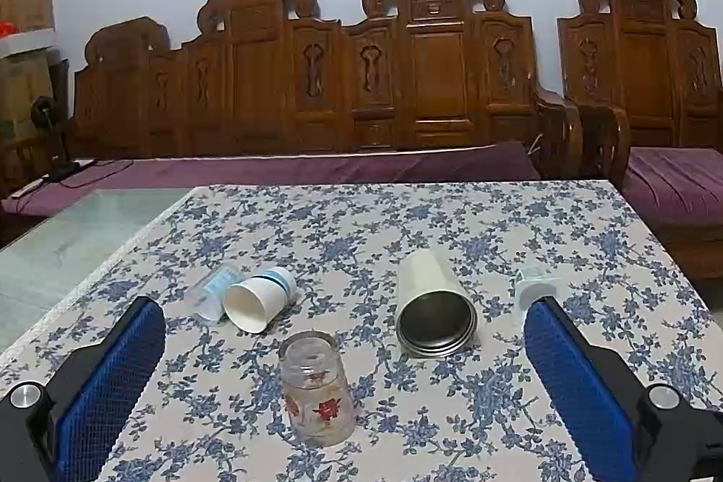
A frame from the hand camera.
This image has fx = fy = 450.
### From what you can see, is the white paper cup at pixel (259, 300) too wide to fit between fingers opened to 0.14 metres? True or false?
false

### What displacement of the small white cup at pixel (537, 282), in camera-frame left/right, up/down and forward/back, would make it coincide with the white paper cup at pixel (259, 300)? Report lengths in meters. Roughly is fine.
left 0.33, then down 0.02, then forward 0.04

